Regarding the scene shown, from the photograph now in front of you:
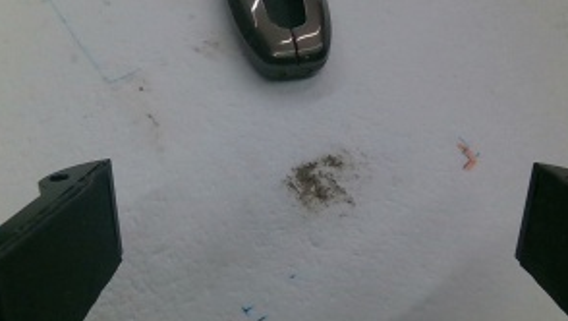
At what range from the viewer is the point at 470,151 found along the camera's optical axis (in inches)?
6.14

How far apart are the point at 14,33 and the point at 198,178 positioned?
105 mm

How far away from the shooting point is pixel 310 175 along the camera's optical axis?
14.6cm

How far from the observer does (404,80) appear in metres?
0.171

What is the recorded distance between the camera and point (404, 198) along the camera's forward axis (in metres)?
0.144

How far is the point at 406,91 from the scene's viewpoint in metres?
0.168

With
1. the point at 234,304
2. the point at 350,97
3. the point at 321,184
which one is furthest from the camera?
the point at 350,97

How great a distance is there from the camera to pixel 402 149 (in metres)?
0.154

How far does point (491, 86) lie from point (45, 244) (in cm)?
16.9

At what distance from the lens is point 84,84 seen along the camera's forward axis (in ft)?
0.523

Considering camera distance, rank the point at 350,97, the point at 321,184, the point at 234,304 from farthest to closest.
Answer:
the point at 350,97 > the point at 321,184 > the point at 234,304

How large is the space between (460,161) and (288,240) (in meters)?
0.070

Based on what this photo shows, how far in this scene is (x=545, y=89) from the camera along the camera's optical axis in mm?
174

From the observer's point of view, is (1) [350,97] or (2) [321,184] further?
(1) [350,97]

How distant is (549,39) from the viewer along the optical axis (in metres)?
0.190

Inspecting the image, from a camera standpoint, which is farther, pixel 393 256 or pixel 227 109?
pixel 227 109

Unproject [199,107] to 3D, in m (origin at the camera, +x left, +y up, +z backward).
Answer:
(0.032, 0.020, -0.158)

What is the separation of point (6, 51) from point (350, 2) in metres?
0.148

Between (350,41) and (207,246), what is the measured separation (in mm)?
106

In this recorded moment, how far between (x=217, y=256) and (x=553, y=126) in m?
0.138

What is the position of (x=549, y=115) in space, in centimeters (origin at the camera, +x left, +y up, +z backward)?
(-10.6, 1.8, -16.8)

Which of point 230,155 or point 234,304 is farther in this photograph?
point 230,155

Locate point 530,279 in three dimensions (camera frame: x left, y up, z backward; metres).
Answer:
(-0.077, -0.037, -0.132)
